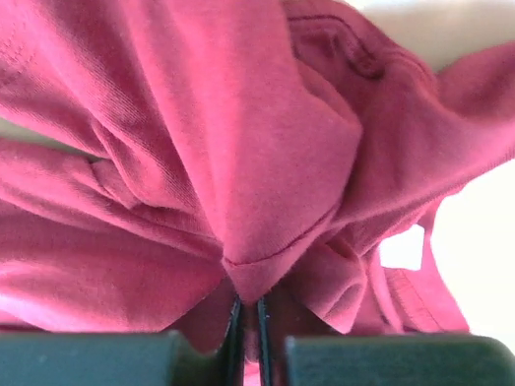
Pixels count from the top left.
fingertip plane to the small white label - 1.2 cm
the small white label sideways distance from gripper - Right 6.3 cm
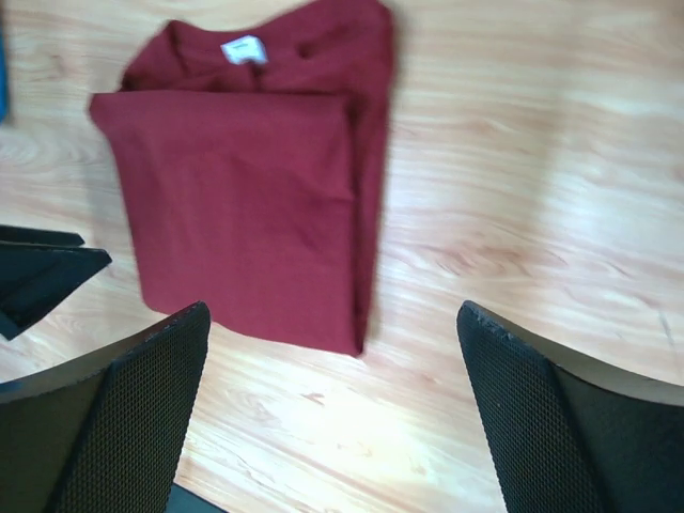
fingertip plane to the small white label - 22.5 cm
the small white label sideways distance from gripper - Left 6.5 cm
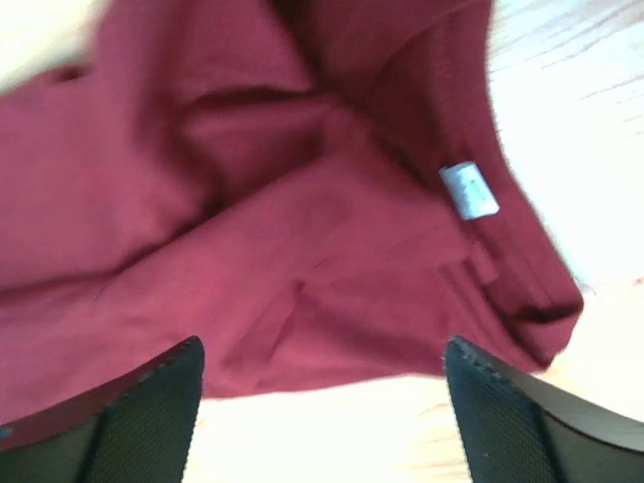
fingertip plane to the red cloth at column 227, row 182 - 11.2 cm
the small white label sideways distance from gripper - Right 6.3 cm
